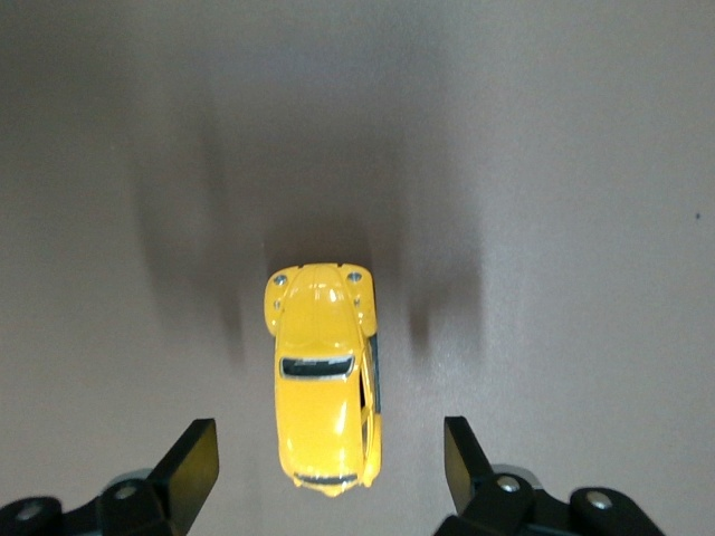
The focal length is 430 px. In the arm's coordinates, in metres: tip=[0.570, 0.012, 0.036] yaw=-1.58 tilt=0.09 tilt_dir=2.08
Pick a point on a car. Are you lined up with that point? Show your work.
Car: pixel (324, 381)
Where the gripper would land: (331, 427)
Gap right in the picture ≈ 0.000 m
Gap up in the picture ≈ 0.025 m
Picture right, in the arm's axes = (cos(yaw), sin(yaw)) = (cos(-1.58), sin(-1.58)) = (-0.009, -1.000)
Picture up, in the arm's axes = (-sin(yaw), cos(yaw)) = (1.000, -0.009)
Move = gap right × picture right + gap up × picture up = 0.000 × (-0.009, -1.000) + 0.025 × (1.000, -0.009) = (0.025, 0.000) m
New position = tip + move = (0.570, 0.012) + (0.025, 0.000) = (0.595, 0.012) m
Distance to move = √(0.025² + 0.000²) = 0.025 m
Lined up (within 0.02 m)? 0.025 ≥ 0.02, so no
